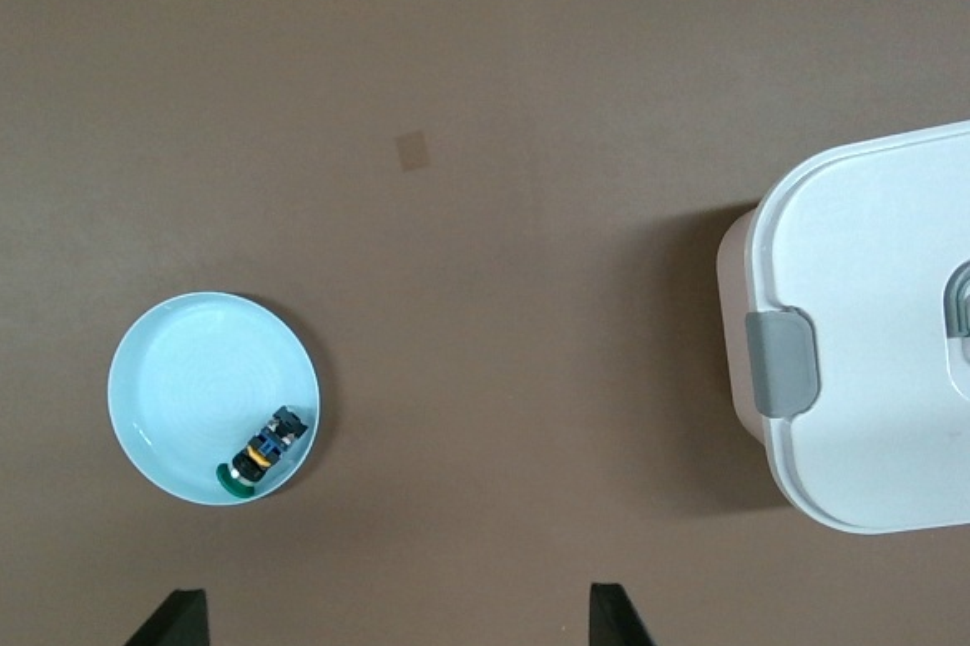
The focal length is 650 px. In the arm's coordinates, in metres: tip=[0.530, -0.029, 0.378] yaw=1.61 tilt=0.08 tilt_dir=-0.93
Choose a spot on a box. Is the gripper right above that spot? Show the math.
Box: at (871, 347)
Going straight down, the gripper lands at: (462, 366)
Offset right in the picture: about 0.245 m
Offset up in the picture: about 0.031 m
Picture right, in the arm's axes = (cos(yaw), sin(yaw)) = (cos(1.61), sin(1.61)) = (-0.039, 0.999)
Picture up, in the arm's axes = (-sin(yaw), cos(yaw)) = (-0.999, -0.039)
Move = offset right * picture right + offset up * picture up = 0.245 * (-0.039, 0.999) + 0.031 * (-0.999, -0.039) = (-0.041, 0.244) m
Target = tip + move = (0.530, -0.029) + (-0.041, 0.244) = (0.489, 0.215) m
Length of the move = sqrt((-0.041)^2 + 0.244^2) = 0.247 m
Lined up (within 0.02 m)? 0.247 >= 0.02, so no
